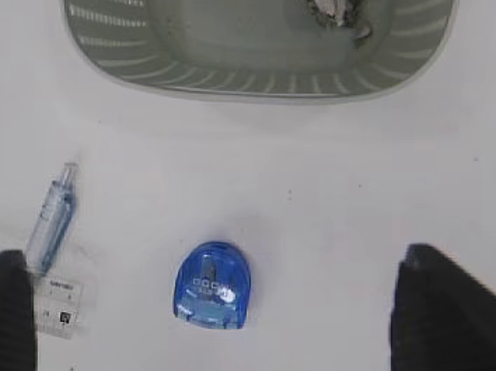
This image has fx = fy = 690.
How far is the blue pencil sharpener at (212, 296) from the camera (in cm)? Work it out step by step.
Actual size ≈ 4.1 cm
Edge pixels: (212, 242), (212, 328)
Size in the image = 328 - 242 = 86 px
Depth = focal length · actual size / size in the image = 690 · 4.1 / 86 = 32.9 cm
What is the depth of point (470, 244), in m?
0.333
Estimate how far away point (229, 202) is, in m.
0.350
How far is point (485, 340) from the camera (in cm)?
8.6
